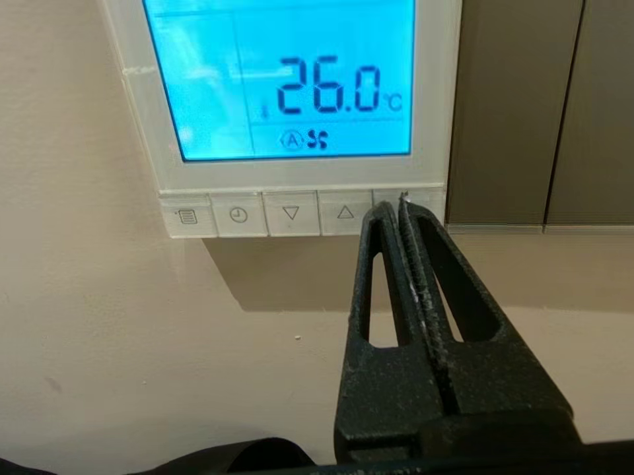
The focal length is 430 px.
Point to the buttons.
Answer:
(292, 214)

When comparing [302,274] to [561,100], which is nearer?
[561,100]

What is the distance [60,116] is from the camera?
13.1 centimetres

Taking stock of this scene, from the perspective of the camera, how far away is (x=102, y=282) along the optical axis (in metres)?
0.163

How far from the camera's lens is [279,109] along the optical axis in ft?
0.355

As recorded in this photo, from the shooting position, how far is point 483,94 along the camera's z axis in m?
0.103

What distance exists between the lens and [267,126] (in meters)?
0.111

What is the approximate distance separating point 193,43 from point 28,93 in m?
0.061

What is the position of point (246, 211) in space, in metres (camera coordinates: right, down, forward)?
(-0.020, -0.007, 0.123)

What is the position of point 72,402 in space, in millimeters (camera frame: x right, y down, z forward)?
(-113, 76, 202)

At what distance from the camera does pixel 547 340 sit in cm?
15.9

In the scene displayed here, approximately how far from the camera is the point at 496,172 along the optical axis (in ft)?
0.363

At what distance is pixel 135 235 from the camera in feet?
0.494

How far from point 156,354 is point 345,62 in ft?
0.463

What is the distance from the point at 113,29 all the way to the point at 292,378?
5.52 inches

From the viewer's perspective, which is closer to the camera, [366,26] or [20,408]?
[366,26]

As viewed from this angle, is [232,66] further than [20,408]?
No

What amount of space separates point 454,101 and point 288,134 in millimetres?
43
